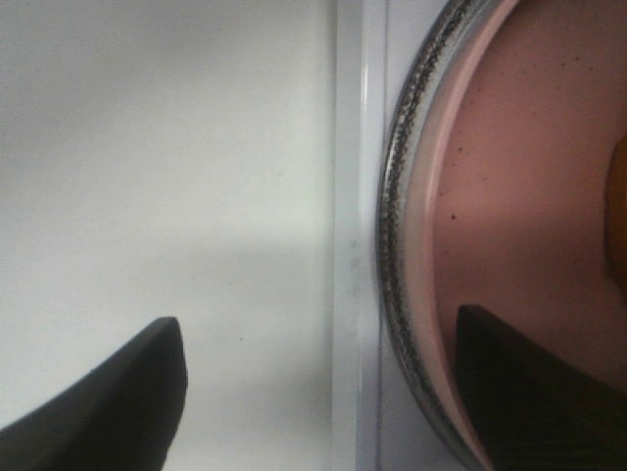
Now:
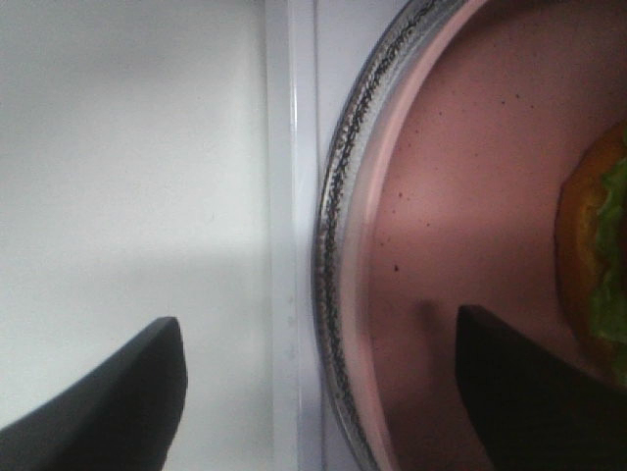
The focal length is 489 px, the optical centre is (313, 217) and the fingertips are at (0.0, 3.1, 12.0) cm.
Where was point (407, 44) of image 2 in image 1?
[473, 7]
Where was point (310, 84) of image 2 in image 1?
[380, 46]
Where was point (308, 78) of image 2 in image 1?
[378, 39]
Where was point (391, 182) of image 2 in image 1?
[454, 140]
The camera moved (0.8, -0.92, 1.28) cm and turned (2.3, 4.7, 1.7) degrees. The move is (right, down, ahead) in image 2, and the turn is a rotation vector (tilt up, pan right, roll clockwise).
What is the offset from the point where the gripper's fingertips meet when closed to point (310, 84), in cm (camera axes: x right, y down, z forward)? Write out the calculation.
In image 1: (380, 46)
Lens distortion: small
Corrected for the turn = (380, 46) rotated by (-2.3, -4.7, -1.7) degrees = (334, 68)
Disparity in x = 334 - 310 = 24 px
Pixels from centre = 334 - 313 = 21 px
Depth = (focal length * move right - pixels from centre * move ahead) / disparity = (489 * 0.8 - 21 * 1.28) / 24 = (391.2 - 26.88) / 24 = 364.32 / 24 = 15.2 cm
Right of the camera = (x - centre x) * depth / focal length = (310 - 313) * 15.2 / 489 = -0.1 cm
Down from the camera = (y - centre y) * depth / focal length = (84 - 217) * 15.2 / 489 = -4.1 cm
From the fingertips = (right, down, depth) - fingertips = (-0.1, -4.1, 15.2) - (0.0, 3.1, 12.0) = (-0.1, -7.2, 3.2) cm
If I closed now, would that point be between the fingertips? no
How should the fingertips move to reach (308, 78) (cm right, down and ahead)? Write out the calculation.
In image 1: (378, 39)
Lens distortion: small
Corrected for the turn = (378, 39) rotated by (-2.3, -4.7, -1.7) degrees = (332, 61)
Disparity in x = 332 - 308 = 24 px
Pixels from centre = 332 - 313 = 19 px
Depth = (focal length * move right - pixels from centre * move ahead) / disparity = (489 * 0.8 - 19 * 1.28) / 24 = (391.2 - 24.32) / 24 = 366.88 / 24 = 15.3 cm
Right of the camera = (x - centre x) * depth / focal length = (308 - 313) * 15.3 / 489 = -0.2 cm
Down from the camera = (y - centre y) * depth / focal length = (78 - 217) * 15.3 / 489 = -4.3 cm
From the fingertips = (right, down, depth) - fingertips = (-0.2, -4.3, 15.3) - (0.0, 3.1, 12.0) = (-0.2, -7.4, 3.3) cm
If I closed now, would that point be between the fingertips? no
